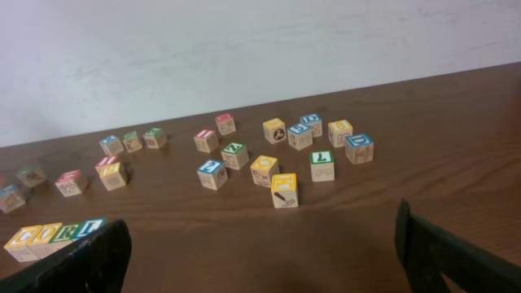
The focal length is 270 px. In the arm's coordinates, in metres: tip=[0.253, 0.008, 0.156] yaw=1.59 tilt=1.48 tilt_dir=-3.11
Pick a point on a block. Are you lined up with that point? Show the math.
Block: at (285, 195)
Spot straight below the gripper: below the image
Offset right in the image ≈ 0.006 m
Offset up in the image ≈ 0.184 m
Image right, in the arm's axes = (cos(yaw), sin(yaw)) = (cos(1.59), sin(1.59)) = (-0.019, 1.000)
Image up, in the arm's axes = (-sin(yaw), cos(yaw)) = (-1.000, -0.019)
Move = offset right × image right + offset up × image up = 0.006 × (-0.019, 1.000) + 0.184 × (-1.000, -0.019) = (-0.184, 0.003) m
Goal = tip + move = (0.253, 0.008) + (-0.184, 0.003) = (0.069, 0.011) m
Distance to move = √((-0.184)² + 0.003²) = 0.184 m
Lined up (within 0.02 m)? 0.184 ≥ 0.02, so no
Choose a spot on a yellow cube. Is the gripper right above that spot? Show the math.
Yellow cube: at (340, 129)
Spot straight below the gripper: below the image
Offset right in the image ≈ 0.104 m
Offset up in the image ≈ 0.306 m
Image right, in the arm's axes = (cos(yaw), sin(yaw)) = (cos(1.59), sin(1.59)) = (-0.019, 1.000)
Image up, in the arm's axes = (-sin(yaw), cos(yaw)) = (-1.000, -0.019)
Move = offset right × image right + offset up × image up = 0.104 × (-0.019, 1.000) + 0.306 × (-1.000, -0.019) = (-0.308, 0.098) m
Goal = tip + move = (0.253, 0.008) + (-0.308, 0.098) = (-0.055, 0.106) m
Distance to move = √((-0.308)² + 0.098²) = 0.323 m
Lined up (within 0.02 m)? 0.323 ≥ 0.02, so no
